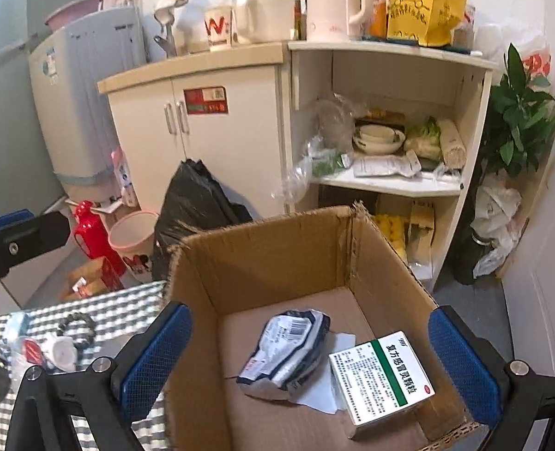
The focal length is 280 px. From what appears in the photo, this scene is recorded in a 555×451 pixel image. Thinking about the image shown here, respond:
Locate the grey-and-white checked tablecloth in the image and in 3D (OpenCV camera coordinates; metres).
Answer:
[113,305], at (-0.255, 0.122, 0.376)

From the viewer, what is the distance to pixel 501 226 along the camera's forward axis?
75.8cm

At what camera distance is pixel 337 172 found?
2.514ft

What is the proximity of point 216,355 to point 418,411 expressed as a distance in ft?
0.849

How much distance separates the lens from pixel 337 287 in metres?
0.422

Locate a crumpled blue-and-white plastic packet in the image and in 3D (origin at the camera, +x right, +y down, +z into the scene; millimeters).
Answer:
(286, 349), at (8, 142, 306)

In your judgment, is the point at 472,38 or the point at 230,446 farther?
the point at 472,38

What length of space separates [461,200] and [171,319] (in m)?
0.808

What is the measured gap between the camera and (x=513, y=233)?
0.758 metres

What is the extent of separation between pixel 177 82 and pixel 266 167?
1.217ft

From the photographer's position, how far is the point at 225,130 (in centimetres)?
76.0

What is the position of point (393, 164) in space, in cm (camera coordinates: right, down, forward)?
(32.8, -17.5, 75.4)

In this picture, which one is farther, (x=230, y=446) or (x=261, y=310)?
(x=261, y=310)

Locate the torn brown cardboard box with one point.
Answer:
(312,264)

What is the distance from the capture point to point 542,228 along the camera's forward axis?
0.621 metres

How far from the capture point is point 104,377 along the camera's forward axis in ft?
0.209

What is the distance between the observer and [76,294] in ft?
2.507

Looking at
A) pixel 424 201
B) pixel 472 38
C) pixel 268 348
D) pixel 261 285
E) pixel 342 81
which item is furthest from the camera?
pixel 424 201

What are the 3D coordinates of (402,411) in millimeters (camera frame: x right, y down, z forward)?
(104, 165, 195)

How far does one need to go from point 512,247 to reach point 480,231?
14.9 cm
